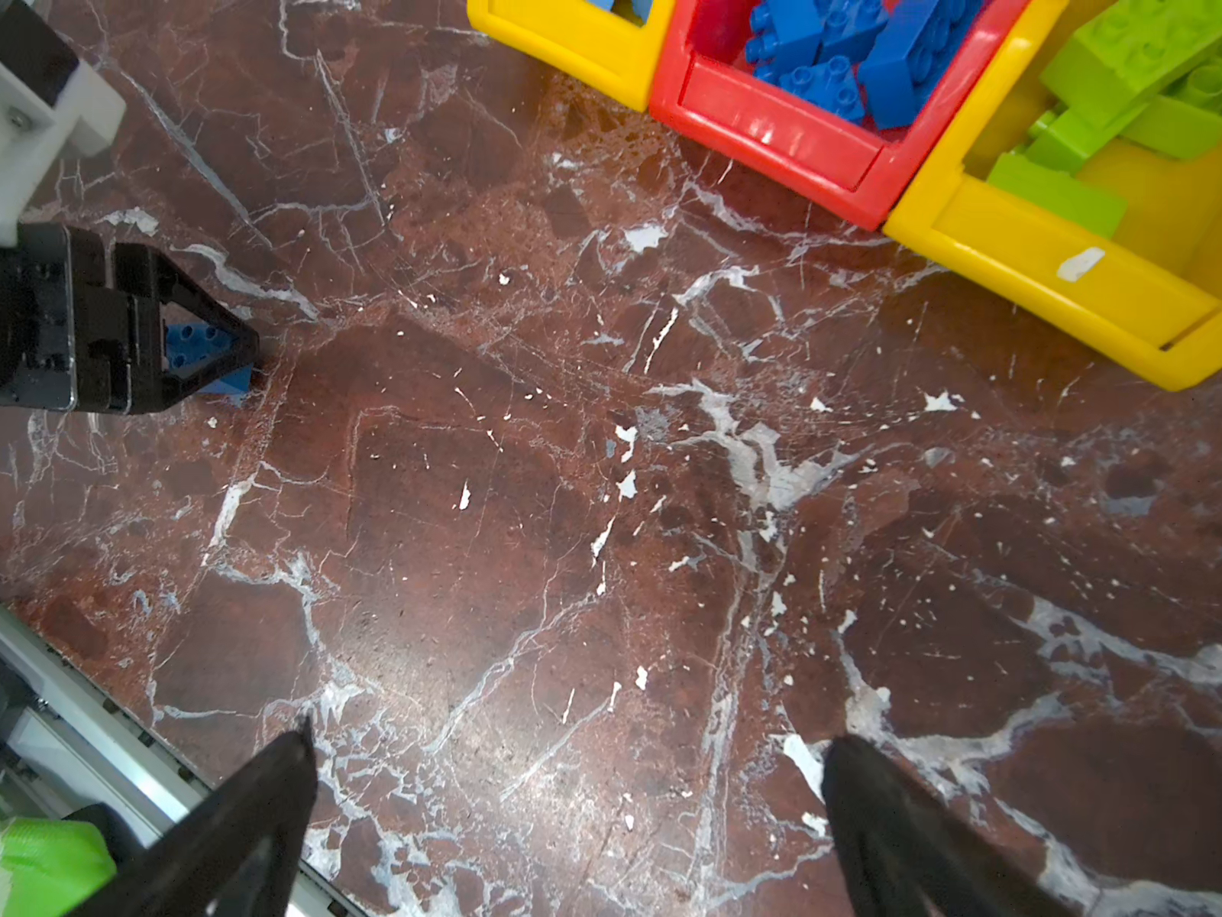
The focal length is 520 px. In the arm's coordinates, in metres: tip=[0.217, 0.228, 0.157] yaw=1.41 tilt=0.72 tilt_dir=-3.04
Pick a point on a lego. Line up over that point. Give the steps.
Lego: at (919, 43)
Where the gripper would land: (629, 654)
Error right in the image ≈ 0.140 m
Error up in the image ≈ 0.247 m
Image right, in the arm's axes = (cos(yaw), sin(yaw)) = (cos(1.41), sin(1.41)) = (0.160, 0.987)
Image up, in the arm's axes = (-sin(yaw), cos(yaw)) = (-0.987, 0.160)
Move = error right × image right + error up × image up = 0.140 × (0.160, 0.987) + 0.247 × (-0.987, 0.160) = (-0.221, 0.178) m
Goal = tip + move = (0.217, 0.228) + (-0.221, 0.178) = (-0.004, 0.406) m
Length of the move = √((-0.221)² + 0.178²) = 0.284 m
Lined up to begin with (within 0.02 m)? 0.284 ≥ 0.02, so no
